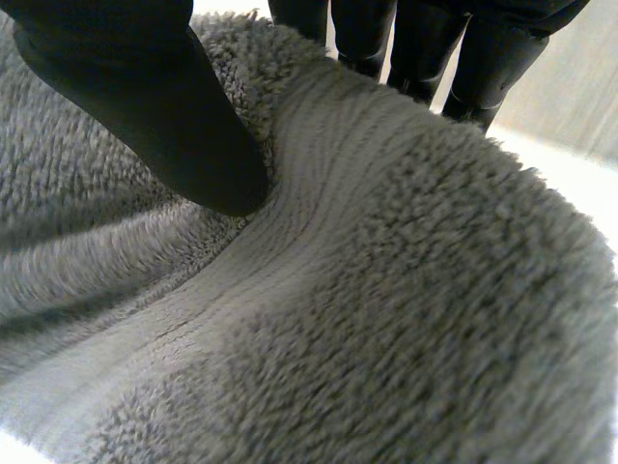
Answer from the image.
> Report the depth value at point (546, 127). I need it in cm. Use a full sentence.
Point (546, 127) lies at roughly 55.6 cm from the camera.
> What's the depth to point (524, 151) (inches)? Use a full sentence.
The depth of point (524, 151) is 20.5 in.
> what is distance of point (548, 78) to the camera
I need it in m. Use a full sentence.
Looking through the camera, point (548, 78) is about 0.538 m away.
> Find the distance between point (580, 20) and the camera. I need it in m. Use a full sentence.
From the viewpoint of this photo, point (580, 20) is 0.496 m away.
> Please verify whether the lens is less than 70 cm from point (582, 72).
Yep.
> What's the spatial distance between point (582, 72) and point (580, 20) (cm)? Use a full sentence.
Point (580, 20) lies at a distance from point (582, 72) of about 6.4 cm.
